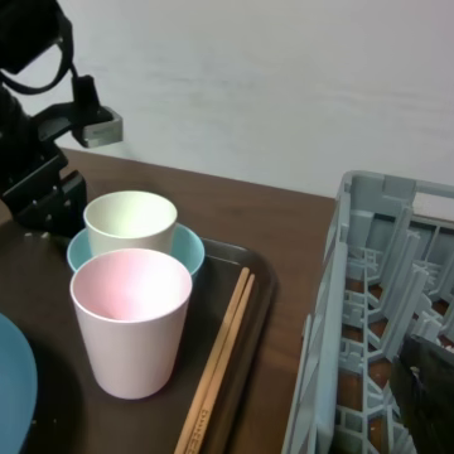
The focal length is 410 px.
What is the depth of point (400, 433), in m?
0.25
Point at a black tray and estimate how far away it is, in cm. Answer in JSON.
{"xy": [86, 421], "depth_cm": 26.5}
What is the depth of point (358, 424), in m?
0.26
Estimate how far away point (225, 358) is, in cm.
31.1
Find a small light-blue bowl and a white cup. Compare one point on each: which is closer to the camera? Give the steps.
Small light-blue bowl: pixel (187, 245), depth ≈ 37.9 cm
White cup: pixel (131, 284), depth ≈ 29.3 cm
Depths: 29.3 < 37.9
Closer: white cup
